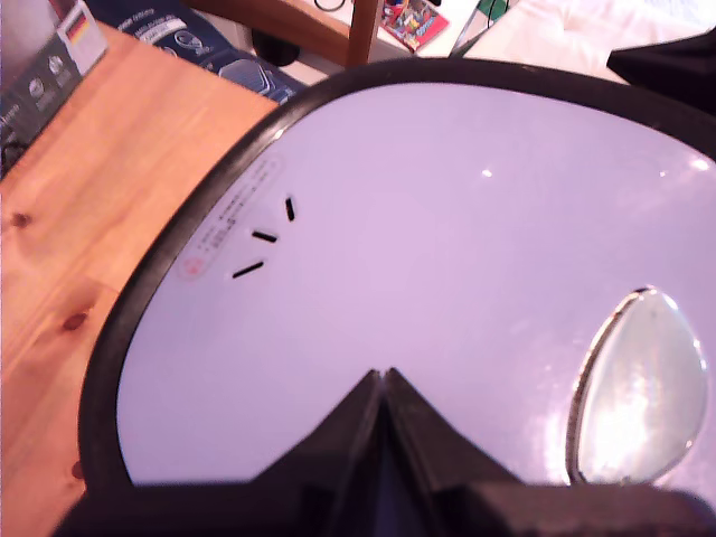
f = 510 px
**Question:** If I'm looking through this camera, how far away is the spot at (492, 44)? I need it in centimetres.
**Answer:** 88.7cm.

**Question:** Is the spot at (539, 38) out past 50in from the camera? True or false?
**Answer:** False.

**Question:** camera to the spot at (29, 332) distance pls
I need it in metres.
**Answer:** 0.375m.

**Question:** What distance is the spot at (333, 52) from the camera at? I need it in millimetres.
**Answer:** 681mm.

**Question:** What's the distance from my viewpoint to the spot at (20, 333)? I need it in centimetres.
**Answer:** 37.4cm.

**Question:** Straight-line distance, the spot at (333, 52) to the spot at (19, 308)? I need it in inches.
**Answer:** 19.3in.

